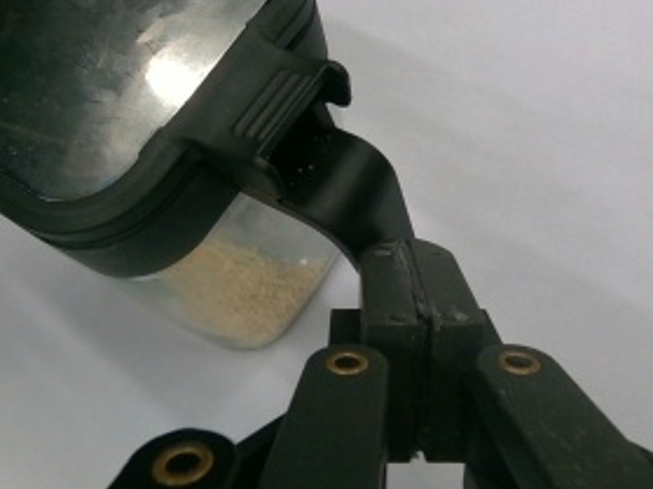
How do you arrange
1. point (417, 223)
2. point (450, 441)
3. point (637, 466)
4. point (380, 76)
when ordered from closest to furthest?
point (637, 466) < point (450, 441) < point (417, 223) < point (380, 76)

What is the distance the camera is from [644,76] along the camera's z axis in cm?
17.3

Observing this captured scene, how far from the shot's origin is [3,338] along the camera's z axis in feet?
0.600

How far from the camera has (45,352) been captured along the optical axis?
0.177 m

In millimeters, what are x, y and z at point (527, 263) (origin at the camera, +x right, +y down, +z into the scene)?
(62, 6, 153)

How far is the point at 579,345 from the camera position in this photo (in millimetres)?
139

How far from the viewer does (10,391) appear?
0.173m

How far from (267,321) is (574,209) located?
10.2 centimetres

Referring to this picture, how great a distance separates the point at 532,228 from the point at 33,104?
13.5cm

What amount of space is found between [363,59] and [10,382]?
0.172 metres

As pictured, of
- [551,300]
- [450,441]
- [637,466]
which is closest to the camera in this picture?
[637,466]

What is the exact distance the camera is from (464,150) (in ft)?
0.575

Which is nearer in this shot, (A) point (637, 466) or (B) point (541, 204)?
(A) point (637, 466)

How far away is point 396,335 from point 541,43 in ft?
0.535

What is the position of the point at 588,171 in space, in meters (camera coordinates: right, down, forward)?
(0.086, -0.024, 0.161)

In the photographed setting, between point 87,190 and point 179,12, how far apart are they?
4.0 centimetres

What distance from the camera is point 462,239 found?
0.161 m

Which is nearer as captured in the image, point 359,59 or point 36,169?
point 36,169

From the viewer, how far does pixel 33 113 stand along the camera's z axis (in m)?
0.098

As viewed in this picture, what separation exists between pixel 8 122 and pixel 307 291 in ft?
0.287

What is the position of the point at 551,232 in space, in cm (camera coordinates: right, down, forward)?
(7.1, -0.4, 15.5)

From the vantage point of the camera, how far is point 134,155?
3.50 inches

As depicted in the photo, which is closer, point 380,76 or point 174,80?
point 174,80
